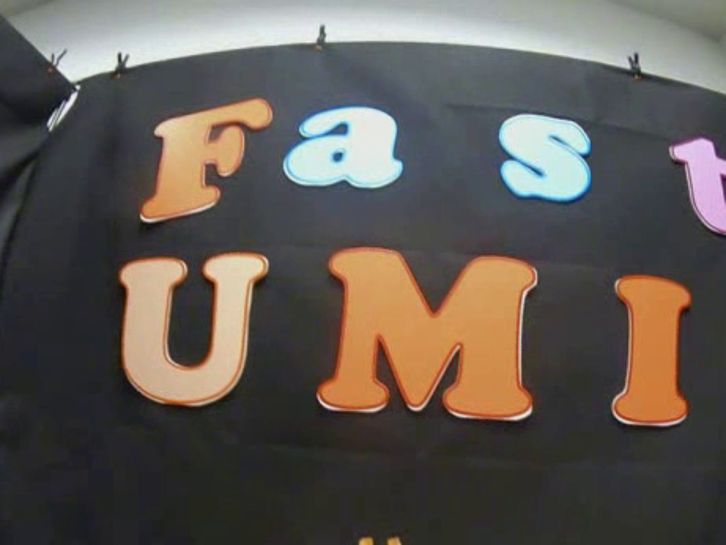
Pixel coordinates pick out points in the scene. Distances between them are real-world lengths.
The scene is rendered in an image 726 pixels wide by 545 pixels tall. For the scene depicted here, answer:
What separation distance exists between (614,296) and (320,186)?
22.22 inches

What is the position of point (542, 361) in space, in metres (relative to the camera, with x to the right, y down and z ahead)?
(0.287, 0.155, 0.780)

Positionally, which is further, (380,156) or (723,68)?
(723,68)

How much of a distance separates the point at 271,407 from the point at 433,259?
14.88 inches

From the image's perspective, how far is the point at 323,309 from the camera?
0.823 metres

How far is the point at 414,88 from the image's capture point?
105.9cm

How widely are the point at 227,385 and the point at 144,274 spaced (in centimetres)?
28.9

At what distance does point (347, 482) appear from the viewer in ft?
2.325

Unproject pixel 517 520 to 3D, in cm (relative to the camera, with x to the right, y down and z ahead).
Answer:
(23.7, 42.5, 67.5)

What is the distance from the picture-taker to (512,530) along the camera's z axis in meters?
0.669

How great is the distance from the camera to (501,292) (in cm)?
82.3

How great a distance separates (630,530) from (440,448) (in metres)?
0.373

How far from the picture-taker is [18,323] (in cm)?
84.4

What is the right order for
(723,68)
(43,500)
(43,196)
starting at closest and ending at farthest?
(43,500) < (43,196) < (723,68)

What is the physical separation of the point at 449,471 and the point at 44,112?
1321mm

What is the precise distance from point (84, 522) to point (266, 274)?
0.592m

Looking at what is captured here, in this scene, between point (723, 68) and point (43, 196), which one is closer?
point (43, 196)

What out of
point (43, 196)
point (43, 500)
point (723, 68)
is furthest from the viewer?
point (723, 68)

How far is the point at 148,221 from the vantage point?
0.935m

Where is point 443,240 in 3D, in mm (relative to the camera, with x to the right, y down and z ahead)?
(133, -66, 869)

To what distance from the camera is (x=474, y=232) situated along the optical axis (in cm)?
87.6

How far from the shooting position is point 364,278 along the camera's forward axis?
0.837 metres

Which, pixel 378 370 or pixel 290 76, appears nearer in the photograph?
pixel 378 370
